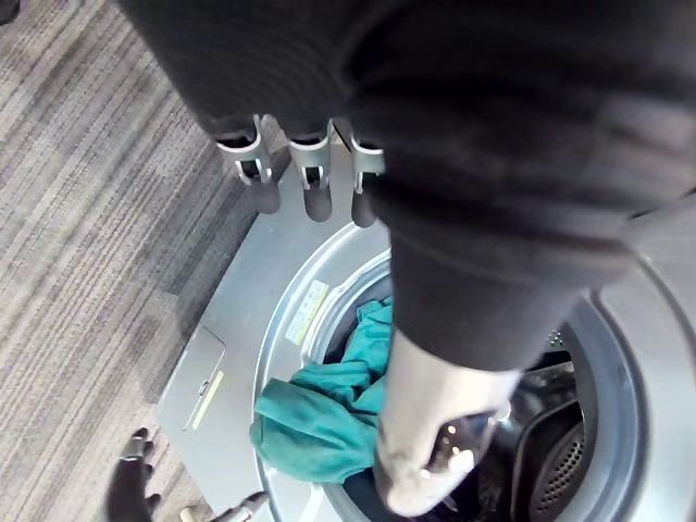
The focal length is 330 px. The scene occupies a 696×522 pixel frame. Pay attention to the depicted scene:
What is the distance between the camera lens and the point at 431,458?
11.0 cm

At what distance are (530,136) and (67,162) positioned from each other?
53.5 centimetres

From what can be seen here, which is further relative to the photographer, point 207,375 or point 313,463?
point 207,375

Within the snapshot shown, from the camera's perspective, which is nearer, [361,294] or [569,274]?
[569,274]

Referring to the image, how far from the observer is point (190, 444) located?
498mm

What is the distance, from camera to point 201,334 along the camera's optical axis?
0.570 meters

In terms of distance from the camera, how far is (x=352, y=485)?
1.168 ft

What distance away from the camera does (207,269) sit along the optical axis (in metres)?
0.553

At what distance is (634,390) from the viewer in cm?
24.5

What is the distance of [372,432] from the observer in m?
0.367

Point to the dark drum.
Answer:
(567, 468)

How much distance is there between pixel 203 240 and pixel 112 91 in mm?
224

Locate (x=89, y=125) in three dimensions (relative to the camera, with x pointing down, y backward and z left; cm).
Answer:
(-18.1, -40.8, 33.5)

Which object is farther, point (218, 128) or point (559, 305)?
point (218, 128)

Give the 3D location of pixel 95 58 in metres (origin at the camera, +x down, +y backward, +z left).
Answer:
(-0.257, -0.393, 0.318)

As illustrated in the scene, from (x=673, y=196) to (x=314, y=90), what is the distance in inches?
2.88

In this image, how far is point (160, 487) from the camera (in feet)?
2.009
